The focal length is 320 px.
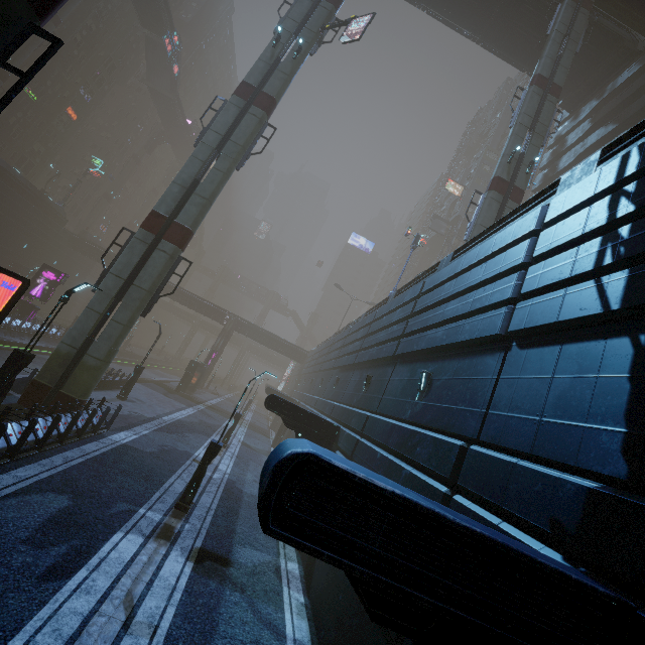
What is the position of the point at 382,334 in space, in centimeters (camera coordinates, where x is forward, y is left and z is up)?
(1570, -292, -56)

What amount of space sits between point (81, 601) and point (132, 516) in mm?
3624

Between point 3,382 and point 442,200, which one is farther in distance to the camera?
point 442,200

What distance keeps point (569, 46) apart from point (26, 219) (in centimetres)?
5717

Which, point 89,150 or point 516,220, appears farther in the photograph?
point 89,150

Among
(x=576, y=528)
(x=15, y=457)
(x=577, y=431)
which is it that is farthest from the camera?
(x=15, y=457)

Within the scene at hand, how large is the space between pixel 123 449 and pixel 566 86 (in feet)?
147

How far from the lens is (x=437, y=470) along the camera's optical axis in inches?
263

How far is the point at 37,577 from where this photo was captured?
20.8 feet

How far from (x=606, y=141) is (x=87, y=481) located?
41.1 meters

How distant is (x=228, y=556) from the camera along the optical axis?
10086 mm

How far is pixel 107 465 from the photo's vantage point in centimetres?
1210

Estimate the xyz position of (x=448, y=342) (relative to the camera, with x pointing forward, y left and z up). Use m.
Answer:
(8.90, -3.49, -0.54)

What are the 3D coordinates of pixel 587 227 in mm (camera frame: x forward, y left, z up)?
(5996, -4919, 1771)

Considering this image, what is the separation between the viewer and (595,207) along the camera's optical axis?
6055mm

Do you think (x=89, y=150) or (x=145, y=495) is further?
(x=89, y=150)

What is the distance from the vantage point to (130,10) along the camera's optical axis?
52.0 m

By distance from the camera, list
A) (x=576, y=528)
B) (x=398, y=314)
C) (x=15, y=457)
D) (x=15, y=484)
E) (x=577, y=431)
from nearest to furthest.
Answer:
(x=576, y=528) → (x=577, y=431) → (x=15, y=484) → (x=15, y=457) → (x=398, y=314)

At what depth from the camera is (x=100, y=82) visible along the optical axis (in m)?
51.6

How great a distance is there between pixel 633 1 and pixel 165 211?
1434 inches

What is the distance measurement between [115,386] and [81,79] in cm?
5314

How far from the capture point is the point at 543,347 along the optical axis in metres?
5.88

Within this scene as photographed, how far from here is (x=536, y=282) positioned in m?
6.59
